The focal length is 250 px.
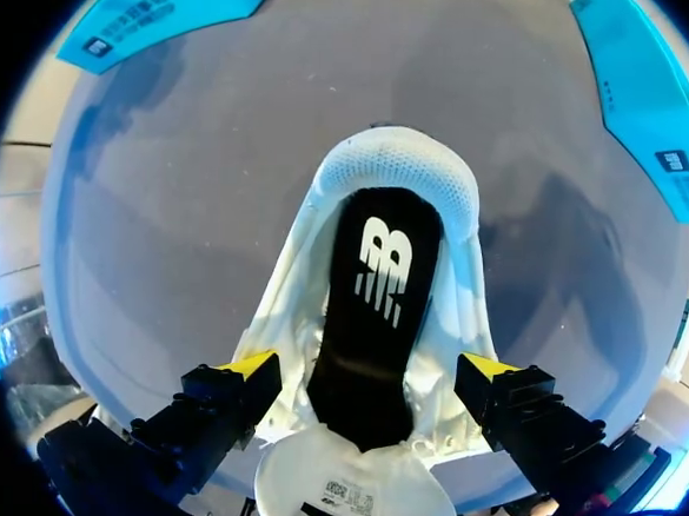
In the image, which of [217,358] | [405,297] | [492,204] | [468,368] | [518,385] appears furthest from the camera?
[217,358]

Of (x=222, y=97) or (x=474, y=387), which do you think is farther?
(x=222, y=97)

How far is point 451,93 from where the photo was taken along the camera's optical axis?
151mm

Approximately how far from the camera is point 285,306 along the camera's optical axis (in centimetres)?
10.3

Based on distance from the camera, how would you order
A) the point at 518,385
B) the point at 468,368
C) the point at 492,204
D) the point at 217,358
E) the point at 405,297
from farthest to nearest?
1. the point at 217,358
2. the point at 492,204
3. the point at 405,297
4. the point at 468,368
5. the point at 518,385

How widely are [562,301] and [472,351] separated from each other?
16.5cm

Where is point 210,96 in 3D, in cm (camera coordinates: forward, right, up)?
(16.3, -12.4, 14.4)

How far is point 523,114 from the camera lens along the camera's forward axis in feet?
0.480

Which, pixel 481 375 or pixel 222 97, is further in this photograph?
pixel 222 97

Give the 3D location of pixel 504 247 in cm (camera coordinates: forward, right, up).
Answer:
(16.5, 12.4, 0.9)

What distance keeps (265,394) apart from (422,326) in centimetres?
9.0

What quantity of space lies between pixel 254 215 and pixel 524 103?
0.817ft

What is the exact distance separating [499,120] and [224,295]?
10.51 inches

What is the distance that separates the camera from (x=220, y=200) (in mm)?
175

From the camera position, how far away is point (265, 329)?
0.328 feet

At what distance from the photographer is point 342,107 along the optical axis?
6.28 inches

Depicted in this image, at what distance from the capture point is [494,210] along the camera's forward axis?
0.162 meters

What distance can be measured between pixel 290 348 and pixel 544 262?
0.209 meters

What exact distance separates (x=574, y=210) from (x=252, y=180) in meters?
0.281

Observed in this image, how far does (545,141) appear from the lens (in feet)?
0.485

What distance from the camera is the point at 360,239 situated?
0.444 feet

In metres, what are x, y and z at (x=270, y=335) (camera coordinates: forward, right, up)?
(0.102, -0.033, -0.033)

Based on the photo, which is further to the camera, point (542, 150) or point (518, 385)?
point (542, 150)
